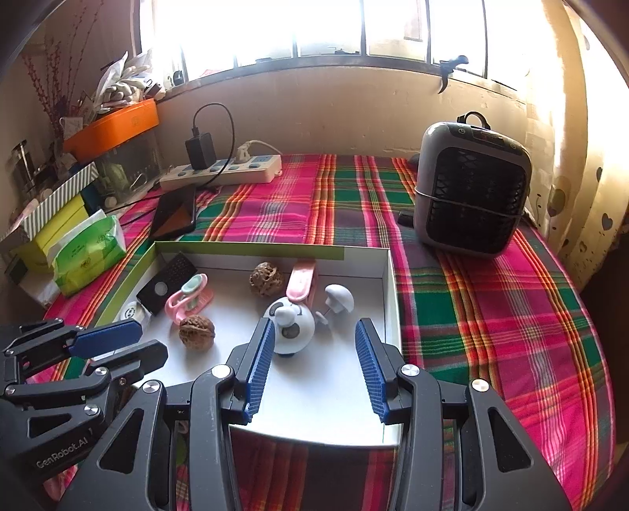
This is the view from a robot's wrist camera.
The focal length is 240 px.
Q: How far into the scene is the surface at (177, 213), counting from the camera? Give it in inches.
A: About 12.5 in.
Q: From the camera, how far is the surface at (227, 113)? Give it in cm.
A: Roughly 45.6 cm.
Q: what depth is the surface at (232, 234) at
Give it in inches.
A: That's 10.8 in.
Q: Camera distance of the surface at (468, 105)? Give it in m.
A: Its depth is about 0.353 m.
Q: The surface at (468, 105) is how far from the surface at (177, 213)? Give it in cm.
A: That's roughly 59.7 cm.
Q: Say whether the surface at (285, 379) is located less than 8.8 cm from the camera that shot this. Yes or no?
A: no
